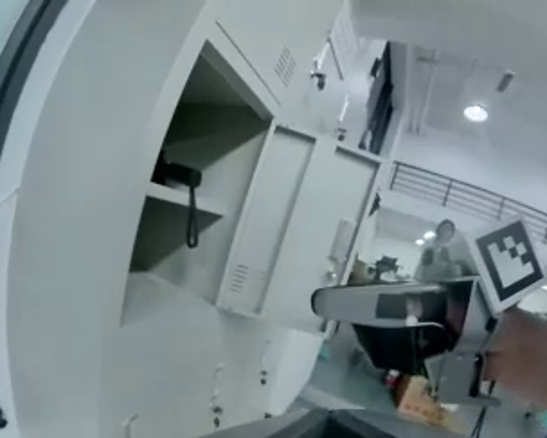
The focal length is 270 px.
Pick the farther one: pixel <391, 305> or pixel <385, 134>. Pixel <385, 134>
How far apart are pixel <391, 305> and pixel <385, 134> in real space, point to point? 6.535 m
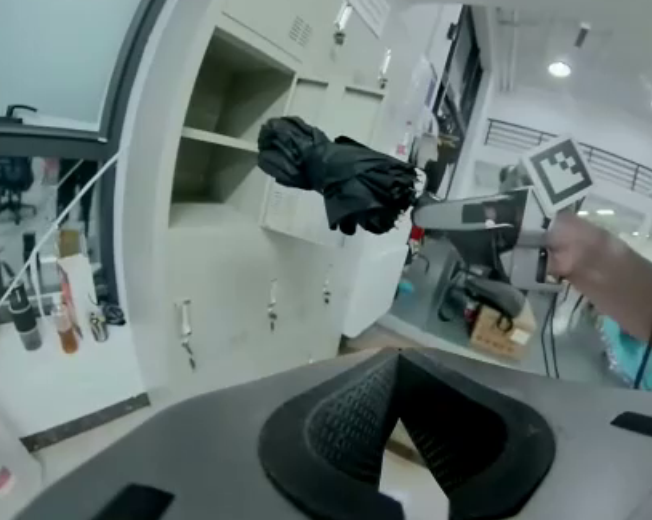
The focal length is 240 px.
Pick the farther one: pixel <298, 108> or pixel <425, 132>. Pixel <425, 132>
How far apart are pixel <298, 108> and pixel <505, 109> in real space, point to point? 6.638 m
